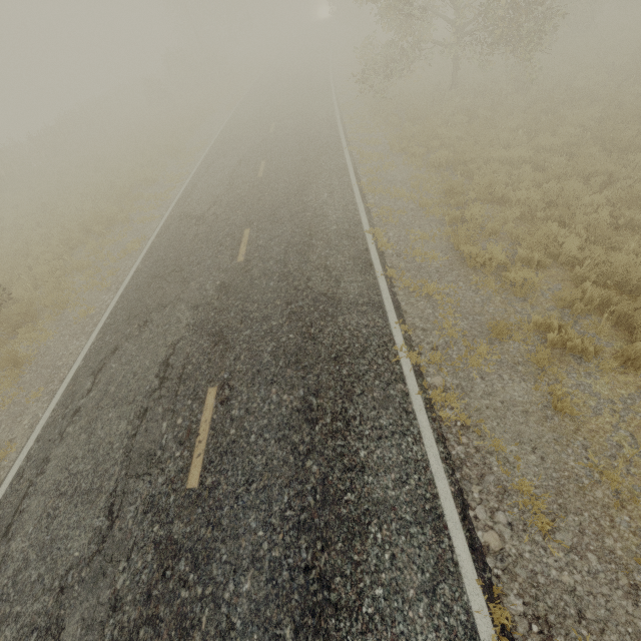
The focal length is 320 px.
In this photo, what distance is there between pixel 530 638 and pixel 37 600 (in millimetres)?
6021

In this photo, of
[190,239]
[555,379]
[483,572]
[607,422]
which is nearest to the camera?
[483,572]

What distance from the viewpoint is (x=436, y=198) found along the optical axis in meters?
9.90

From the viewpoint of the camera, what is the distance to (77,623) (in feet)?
13.0

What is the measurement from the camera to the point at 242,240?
9688mm

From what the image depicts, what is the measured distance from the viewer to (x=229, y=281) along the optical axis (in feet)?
27.4

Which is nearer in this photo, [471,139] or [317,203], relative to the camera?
[317,203]

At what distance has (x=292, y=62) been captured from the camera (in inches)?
1303

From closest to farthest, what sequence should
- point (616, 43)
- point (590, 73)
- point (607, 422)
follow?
point (607, 422) < point (590, 73) < point (616, 43)

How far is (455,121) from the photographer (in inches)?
543

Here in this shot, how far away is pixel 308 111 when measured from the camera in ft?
61.5

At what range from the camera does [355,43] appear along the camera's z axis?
3234 centimetres

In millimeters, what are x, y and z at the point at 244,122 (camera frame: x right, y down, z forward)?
(-4652, -12170, 19719)

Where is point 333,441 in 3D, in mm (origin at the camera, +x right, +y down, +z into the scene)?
(195, 1881, 4996)

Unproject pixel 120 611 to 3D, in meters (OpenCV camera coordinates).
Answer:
(-2.47, 3.60, 3.96)

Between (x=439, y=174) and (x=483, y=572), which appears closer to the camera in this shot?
(x=483, y=572)

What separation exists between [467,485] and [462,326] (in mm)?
3014

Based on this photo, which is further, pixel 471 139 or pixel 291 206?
pixel 471 139

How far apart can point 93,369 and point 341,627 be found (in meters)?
6.82

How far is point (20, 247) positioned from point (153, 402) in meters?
12.1
